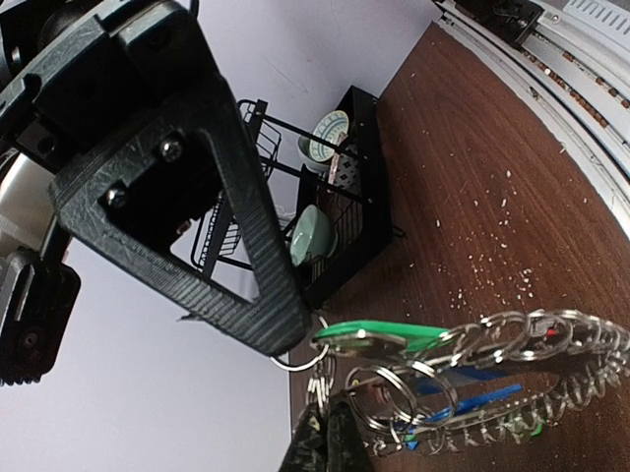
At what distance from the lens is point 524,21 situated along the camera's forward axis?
29.1 centimetres

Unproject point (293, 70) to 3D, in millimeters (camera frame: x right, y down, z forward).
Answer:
(-66, -374, 636)

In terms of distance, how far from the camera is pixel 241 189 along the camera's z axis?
8.4 centimetres

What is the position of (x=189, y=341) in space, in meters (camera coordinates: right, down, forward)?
(-0.305, 0.216, 0.685)

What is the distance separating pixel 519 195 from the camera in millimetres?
297

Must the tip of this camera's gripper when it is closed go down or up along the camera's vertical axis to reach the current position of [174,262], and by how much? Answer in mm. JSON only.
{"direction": "up", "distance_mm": 48}

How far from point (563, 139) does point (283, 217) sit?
82.6 centimetres

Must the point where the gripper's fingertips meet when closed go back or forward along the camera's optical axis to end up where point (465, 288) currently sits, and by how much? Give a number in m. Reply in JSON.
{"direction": "forward", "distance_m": 0.246}

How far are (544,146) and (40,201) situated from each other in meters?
0.384

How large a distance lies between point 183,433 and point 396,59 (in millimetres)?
883

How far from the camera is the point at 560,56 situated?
0.256m

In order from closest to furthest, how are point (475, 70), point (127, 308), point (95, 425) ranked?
point (475, 70)
point (95, 425)
point (127, 308)

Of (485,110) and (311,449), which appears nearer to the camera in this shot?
(311,449)

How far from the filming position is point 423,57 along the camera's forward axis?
516mm

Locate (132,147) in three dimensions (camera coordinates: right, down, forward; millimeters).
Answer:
(-54, -28, 80)

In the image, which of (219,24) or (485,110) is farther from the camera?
(219,24)

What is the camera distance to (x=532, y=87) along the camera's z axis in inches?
11.64

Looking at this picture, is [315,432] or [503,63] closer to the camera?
[315,432]

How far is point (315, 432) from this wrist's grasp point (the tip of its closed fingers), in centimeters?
2.1

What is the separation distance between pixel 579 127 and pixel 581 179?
0.180 ft

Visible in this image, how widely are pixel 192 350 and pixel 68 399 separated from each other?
30.6 cm

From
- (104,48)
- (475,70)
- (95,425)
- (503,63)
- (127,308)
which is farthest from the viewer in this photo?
(127,308)

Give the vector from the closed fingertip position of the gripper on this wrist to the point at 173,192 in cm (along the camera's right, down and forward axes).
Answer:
(-4.8, -6.9, 0.3)

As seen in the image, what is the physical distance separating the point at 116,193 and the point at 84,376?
69.0 centimetres

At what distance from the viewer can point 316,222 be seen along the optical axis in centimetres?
58.2

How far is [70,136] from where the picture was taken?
0.073 m

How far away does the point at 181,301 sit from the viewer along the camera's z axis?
8.1cm
